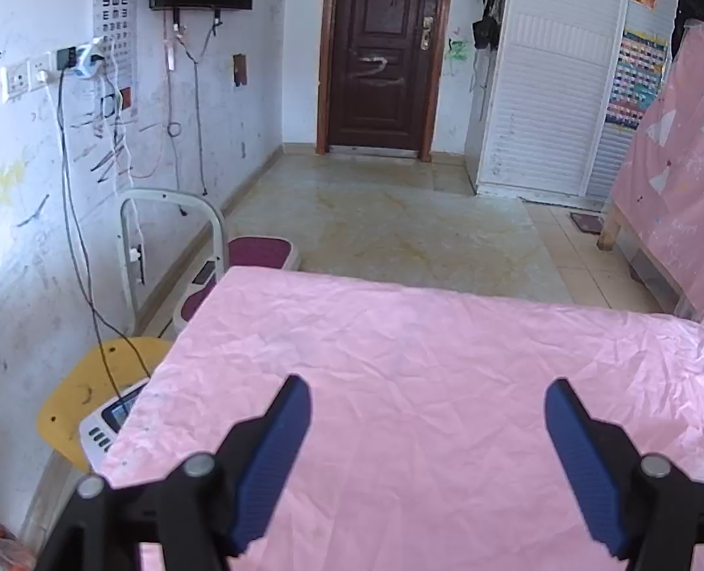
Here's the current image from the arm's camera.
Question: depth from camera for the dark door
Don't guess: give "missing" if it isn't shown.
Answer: around 2.53m

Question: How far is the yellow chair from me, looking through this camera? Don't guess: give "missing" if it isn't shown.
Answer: around 0.68m

